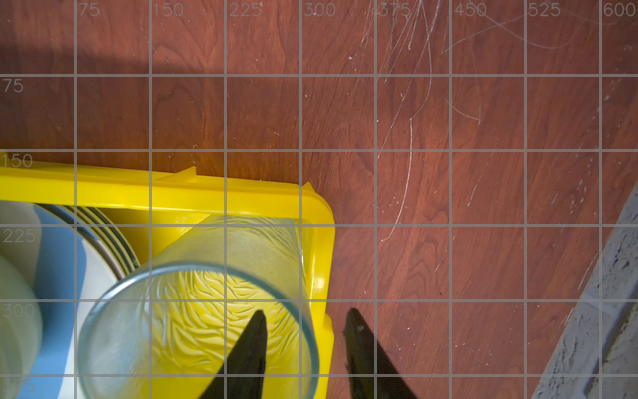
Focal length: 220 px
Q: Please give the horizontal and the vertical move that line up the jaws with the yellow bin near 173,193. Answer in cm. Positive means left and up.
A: (6.5, 3.7)
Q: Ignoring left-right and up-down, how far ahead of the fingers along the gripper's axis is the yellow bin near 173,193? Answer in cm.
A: 4.1
